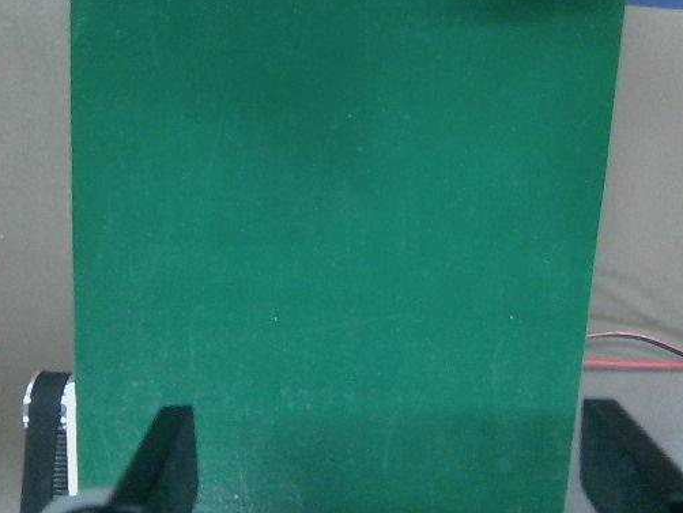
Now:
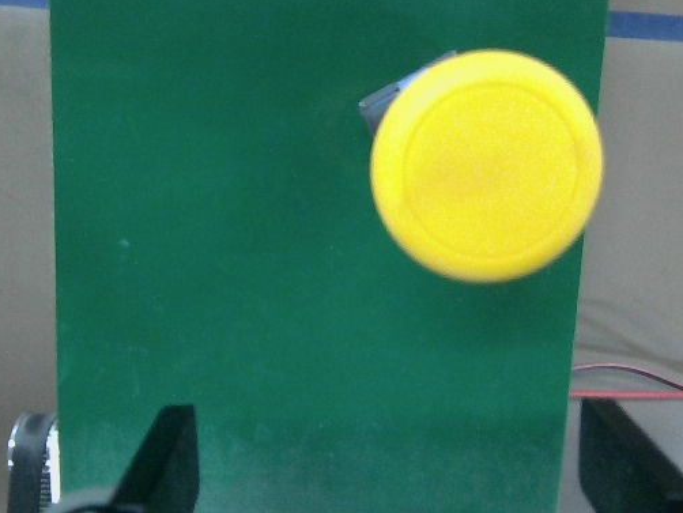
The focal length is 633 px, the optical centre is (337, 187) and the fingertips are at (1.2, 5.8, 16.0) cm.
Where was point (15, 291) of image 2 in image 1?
[31, 252]
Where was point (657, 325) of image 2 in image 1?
[670, 297]
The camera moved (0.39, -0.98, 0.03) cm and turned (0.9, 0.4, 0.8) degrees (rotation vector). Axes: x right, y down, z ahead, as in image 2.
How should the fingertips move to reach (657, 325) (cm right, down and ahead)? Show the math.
In image 1: (670, 297)
Lens distortion: small
With the camera's turn undone = (670, 297) rotated by (-0.9, -0.4, -0.8) degrees = (667, 302)
Parallax in y = 302 - 325 = -23 px
Pixels from centre = 302 - 187 = 115 px
Depth = (focal length * move down - pixels from centre * move ahead) / parallax = (633 * (-0.98) - 115 * 0.03) / (-23) = (-620.34 - 3.45) / (-23) = -623.79 / (-23) = 27.1 cm
Right of the camera = (x - centre x) * depth / focal length = (657 - 337) * 27.1 / 633 = 13.7 cm
Down from the camera = (y - centre y) * depth / focal length = (325 - 187) * 27.1 / 633 = 5.9 cm
Offset = (right, down, depth) - fingertips = (13.7, 5.9, 27.1) - (1.2, 5.8, 16.0) = (12.5, 0.1, 11.1) cm
If I closed now, would that point be between the fingertips? no
